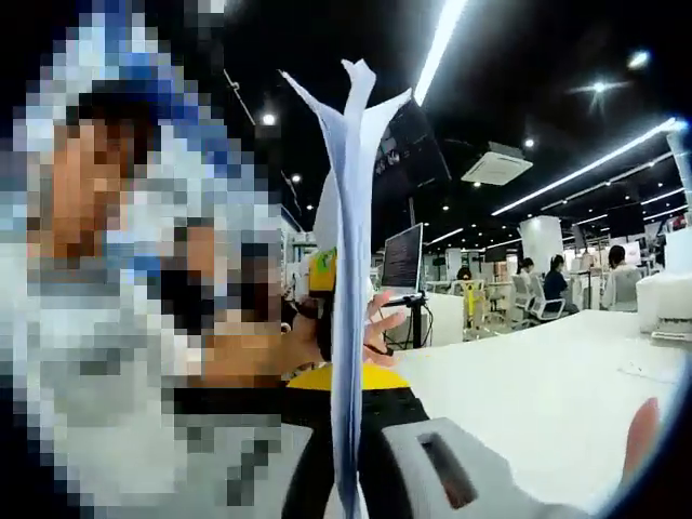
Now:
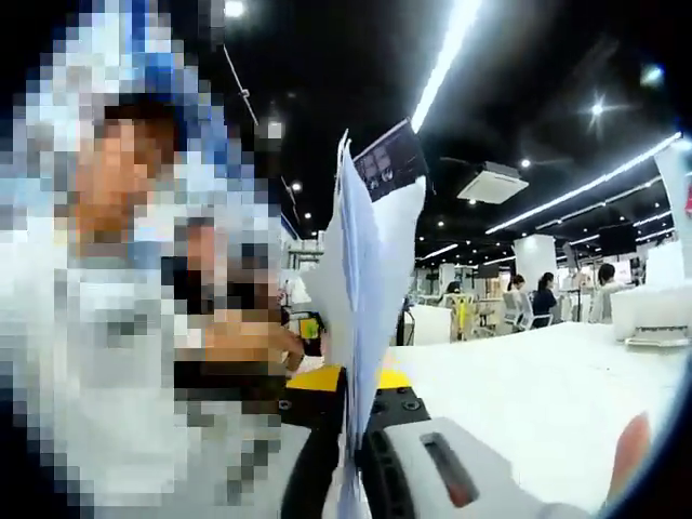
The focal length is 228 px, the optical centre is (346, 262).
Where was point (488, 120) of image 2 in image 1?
[489, 101]
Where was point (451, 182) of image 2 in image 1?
[455, 164]
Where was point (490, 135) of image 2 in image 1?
[491, 116]
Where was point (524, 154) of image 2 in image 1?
[528, 133]
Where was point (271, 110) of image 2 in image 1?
[265, 103]
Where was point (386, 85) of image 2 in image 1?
[382, 69]
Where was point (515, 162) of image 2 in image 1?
[518, 142]
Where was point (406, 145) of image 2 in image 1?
[409, 127]
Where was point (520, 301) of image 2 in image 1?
[531, 285]
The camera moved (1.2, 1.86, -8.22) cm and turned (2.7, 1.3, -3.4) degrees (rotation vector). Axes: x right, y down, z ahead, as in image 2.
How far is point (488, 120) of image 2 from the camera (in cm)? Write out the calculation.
In image 1: (489, 101)
Lens distortion: too large to triangulate
Depth by eye ≈ 198.2 cm
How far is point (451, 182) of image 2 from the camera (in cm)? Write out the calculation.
In image 1: (455, 164)
Lens distortion: too large to triangulate
Depth by eye ≈ 341.2 cm
